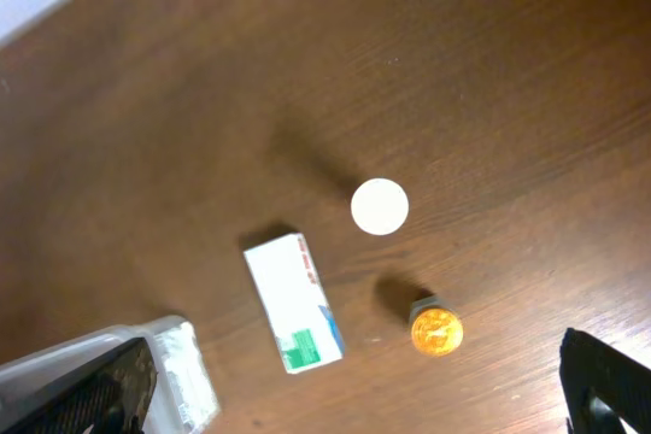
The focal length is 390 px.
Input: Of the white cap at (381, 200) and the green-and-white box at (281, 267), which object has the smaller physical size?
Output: The white cap.
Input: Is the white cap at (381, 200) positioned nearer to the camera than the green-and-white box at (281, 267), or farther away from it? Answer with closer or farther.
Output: Closer.
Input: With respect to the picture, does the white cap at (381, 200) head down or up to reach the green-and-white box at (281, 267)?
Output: Down.
